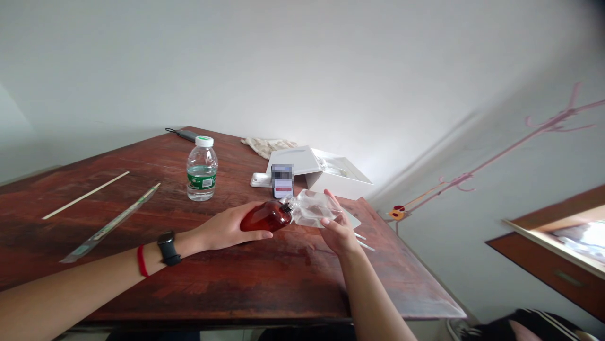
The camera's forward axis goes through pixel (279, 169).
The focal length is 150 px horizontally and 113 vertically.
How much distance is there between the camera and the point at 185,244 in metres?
0.236

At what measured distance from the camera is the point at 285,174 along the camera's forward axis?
1.607 ft

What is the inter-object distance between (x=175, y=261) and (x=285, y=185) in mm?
340

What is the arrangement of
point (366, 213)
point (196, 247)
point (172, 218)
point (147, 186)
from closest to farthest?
point (196, 247) → point (172, 218) → point (147, 186) → point (366, 213)

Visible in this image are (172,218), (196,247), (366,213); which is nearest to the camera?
(196,247)

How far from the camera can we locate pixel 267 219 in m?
0.273

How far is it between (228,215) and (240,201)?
0.156 meters

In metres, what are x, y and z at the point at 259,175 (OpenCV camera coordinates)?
(-0.066, 0.026, 0.486)

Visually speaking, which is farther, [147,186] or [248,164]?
[248,164]

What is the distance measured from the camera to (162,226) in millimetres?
303

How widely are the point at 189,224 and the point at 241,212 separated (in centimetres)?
13.9

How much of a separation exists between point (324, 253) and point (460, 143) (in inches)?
52.94

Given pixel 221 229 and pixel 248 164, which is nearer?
pixel 221 229

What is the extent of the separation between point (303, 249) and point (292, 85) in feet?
3.627

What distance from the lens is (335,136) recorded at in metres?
1.064

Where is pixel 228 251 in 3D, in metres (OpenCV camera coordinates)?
(-0.103, 0.218, 0.298)

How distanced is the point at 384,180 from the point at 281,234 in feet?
4.182

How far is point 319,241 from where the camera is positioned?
1.219ft

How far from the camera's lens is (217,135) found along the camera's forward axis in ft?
2.827

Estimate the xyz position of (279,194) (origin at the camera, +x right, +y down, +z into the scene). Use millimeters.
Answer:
(0, 105, 467)

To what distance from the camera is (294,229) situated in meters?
0.390

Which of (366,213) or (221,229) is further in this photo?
(366,213)

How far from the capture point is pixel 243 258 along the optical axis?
0.960ft
